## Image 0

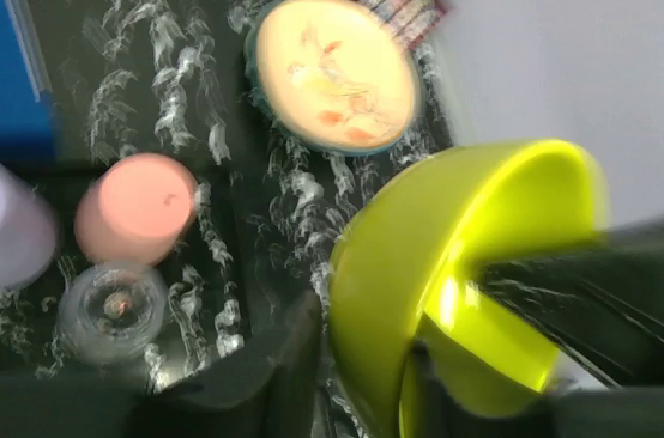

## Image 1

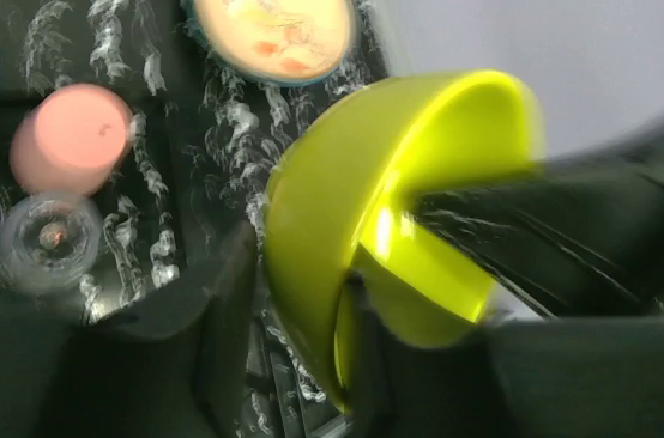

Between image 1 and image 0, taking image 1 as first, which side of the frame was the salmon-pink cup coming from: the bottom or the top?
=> The top
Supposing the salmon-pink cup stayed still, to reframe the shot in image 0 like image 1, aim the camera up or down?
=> Down
